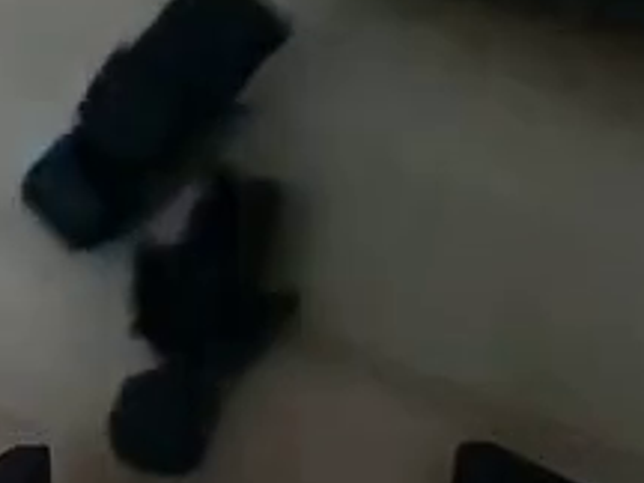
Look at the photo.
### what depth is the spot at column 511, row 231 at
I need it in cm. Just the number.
11.9

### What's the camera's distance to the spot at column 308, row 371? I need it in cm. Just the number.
11.8

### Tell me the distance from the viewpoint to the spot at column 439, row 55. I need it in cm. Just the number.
12.0

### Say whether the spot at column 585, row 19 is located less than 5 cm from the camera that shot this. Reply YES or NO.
NO

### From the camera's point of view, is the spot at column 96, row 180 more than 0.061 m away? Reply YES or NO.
YES

